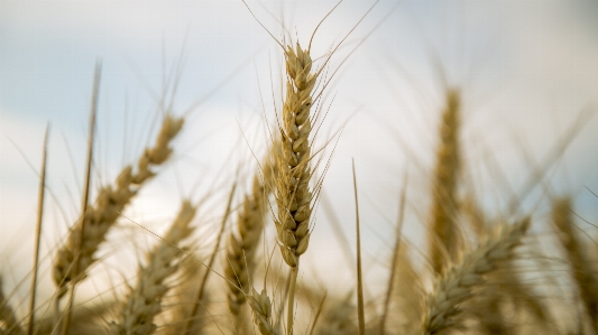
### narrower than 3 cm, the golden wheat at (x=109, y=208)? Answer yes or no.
yes

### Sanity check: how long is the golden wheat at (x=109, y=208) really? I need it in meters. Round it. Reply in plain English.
The overall length of the golden wheat at (x=109, y=208) works out to 0.09 m.

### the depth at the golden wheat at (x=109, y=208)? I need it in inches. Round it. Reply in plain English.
The golden wheat at (x=109, y=208) sits 11 in from the camera.

